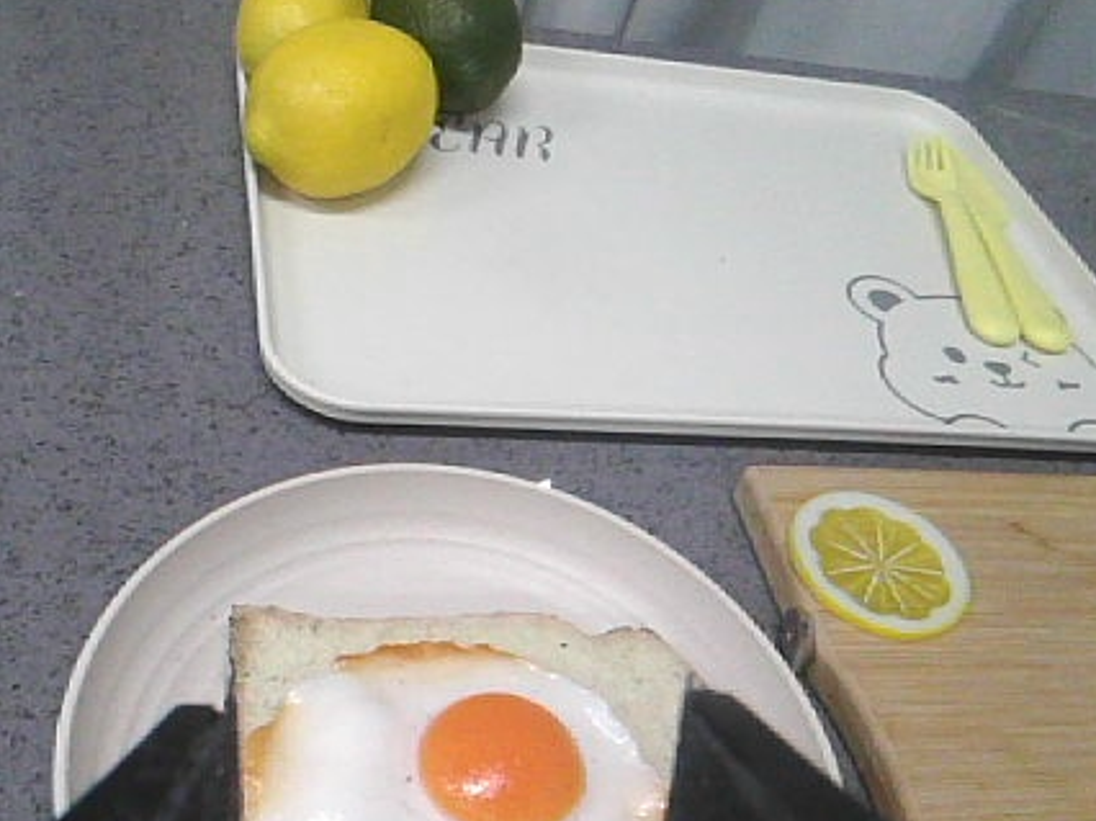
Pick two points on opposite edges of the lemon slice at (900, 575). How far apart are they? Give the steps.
True span ≈ 5.9 cm
Endpoints: (793, 521), (966, 608)
Apparent span = √((966 - 793)² + (608 - 521)²) = 194 px
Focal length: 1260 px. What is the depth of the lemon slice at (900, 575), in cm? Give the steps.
Depth = focal length · true span / apparent span = 1260 · 5.9 / 194 = 38.3 cm
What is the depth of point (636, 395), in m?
0.47
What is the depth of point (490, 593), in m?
0.38
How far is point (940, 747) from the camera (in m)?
0.36
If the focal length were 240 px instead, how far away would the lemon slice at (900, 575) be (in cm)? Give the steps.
Depth = focal length · true span / apparent span = 240 · 5.9 / 194 = 7.3 cm
